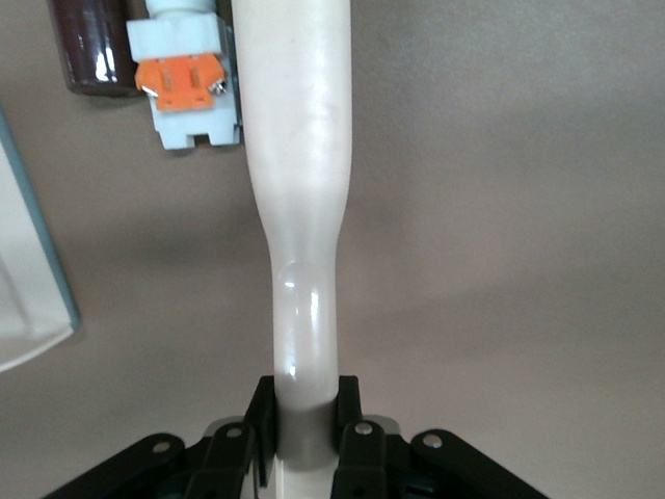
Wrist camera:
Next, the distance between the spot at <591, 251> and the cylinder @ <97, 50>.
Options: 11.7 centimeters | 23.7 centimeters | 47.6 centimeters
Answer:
23.7 centimeters
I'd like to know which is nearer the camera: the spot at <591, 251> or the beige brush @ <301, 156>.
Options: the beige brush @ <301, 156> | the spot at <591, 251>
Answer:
the beige brush @ <301, 156>
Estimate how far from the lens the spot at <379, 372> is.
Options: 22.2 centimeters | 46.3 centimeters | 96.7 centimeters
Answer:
22.2 centimeters
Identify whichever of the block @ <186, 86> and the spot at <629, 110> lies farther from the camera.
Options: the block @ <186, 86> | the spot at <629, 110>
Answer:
the spot at <629, 110>
